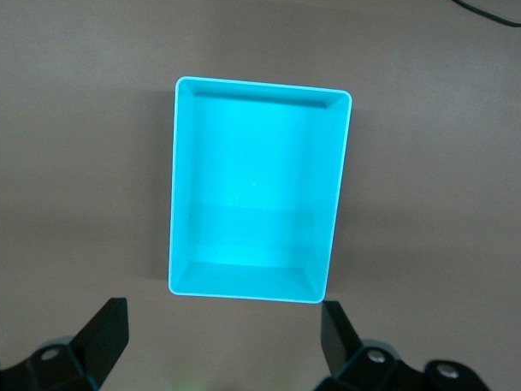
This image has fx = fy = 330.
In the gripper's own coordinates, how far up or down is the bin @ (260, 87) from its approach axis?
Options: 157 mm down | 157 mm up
157 mm up
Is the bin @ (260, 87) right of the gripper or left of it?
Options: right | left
right
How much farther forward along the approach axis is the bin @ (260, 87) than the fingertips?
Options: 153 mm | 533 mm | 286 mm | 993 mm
286 mm
